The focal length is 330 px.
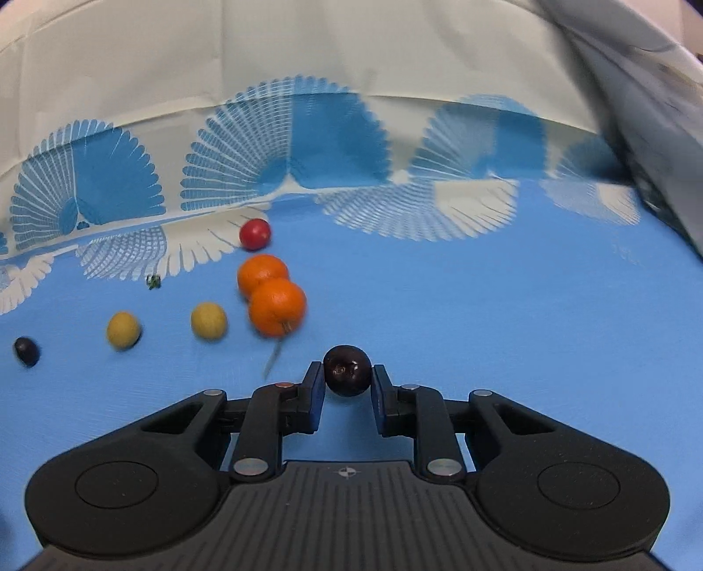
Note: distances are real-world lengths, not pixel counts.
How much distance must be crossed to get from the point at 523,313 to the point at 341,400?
15.0 centimetres

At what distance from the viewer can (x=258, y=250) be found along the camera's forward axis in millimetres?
298

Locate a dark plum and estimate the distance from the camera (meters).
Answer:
[346, 370], 0.136 meters

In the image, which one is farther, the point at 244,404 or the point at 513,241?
the point at 513,241

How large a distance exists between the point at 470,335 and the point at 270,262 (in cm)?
14.9

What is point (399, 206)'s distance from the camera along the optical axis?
0.353 metres

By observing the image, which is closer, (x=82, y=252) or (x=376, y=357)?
(x=376, y=357)

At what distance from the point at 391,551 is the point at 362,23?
1.533 ft

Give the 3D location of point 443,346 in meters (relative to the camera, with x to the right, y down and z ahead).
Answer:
(0.060, 0.033, 0.203)

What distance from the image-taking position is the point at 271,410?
82mm

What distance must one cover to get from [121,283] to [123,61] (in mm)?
288

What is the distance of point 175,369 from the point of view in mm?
192

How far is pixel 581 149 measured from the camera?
1.445ft

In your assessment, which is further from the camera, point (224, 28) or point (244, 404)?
point (224, 28)

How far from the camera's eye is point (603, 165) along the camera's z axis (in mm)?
458

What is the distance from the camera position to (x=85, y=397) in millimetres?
167

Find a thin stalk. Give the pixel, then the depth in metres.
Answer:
(275, 351), 0.204 metres

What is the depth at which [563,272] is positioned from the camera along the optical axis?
10.13 inches

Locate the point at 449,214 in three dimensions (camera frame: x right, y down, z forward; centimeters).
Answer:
(11.0, -8.9, 34.0)
